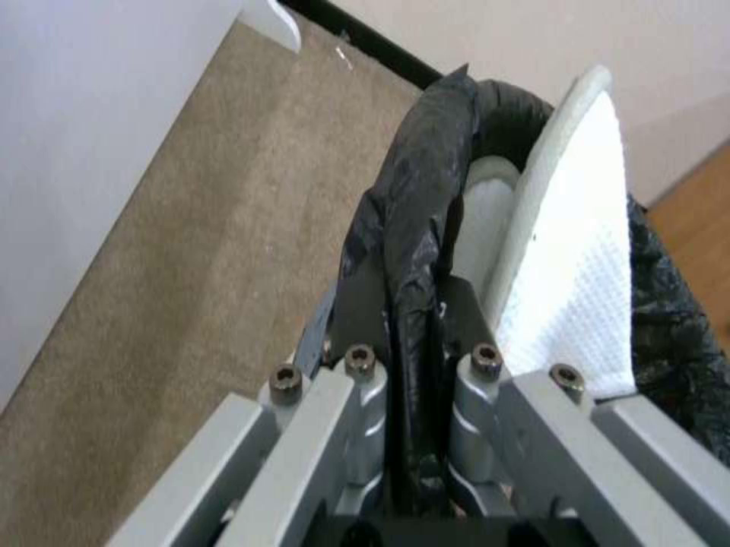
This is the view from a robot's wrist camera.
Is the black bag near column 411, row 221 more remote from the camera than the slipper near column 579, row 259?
no
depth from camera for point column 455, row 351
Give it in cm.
9.9
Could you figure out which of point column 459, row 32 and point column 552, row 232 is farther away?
point column 459, row 32
